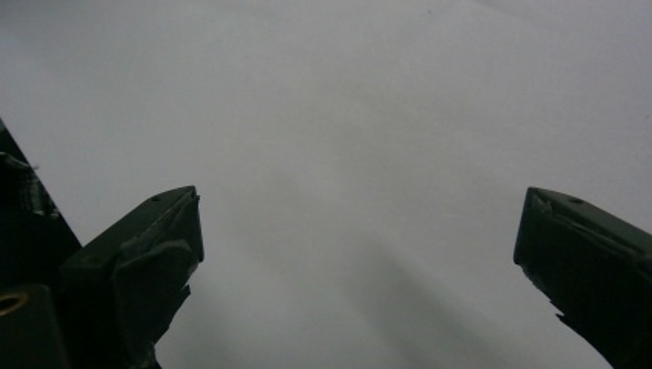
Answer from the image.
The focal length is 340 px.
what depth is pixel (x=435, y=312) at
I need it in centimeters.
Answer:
13.4cm
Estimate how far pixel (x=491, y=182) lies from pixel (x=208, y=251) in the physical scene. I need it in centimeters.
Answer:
13.7cm
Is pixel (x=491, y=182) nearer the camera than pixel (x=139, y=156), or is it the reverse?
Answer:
pixel (x=491, y=182)
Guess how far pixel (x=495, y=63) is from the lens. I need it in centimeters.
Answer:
19.1cm
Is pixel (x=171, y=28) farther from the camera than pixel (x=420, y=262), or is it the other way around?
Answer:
pixel (x=171, y=28)
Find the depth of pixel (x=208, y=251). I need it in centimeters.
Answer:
15.6cm
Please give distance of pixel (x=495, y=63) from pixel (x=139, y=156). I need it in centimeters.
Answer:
21.0cm
